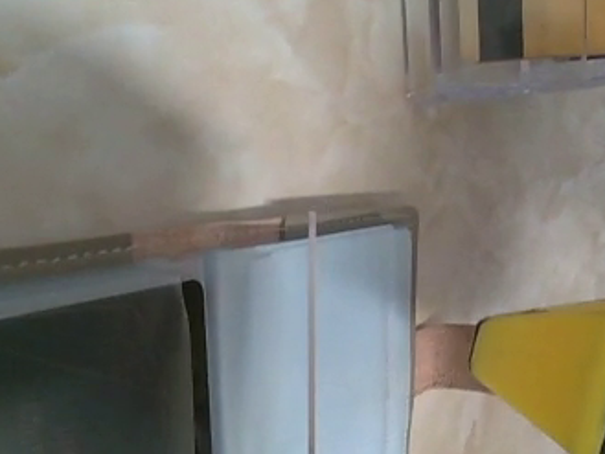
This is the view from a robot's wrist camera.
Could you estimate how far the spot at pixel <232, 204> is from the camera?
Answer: 16.2 centimetres
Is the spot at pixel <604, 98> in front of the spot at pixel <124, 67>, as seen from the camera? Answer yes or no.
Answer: no
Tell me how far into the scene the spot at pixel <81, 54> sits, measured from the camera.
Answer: 13.1 centimetres
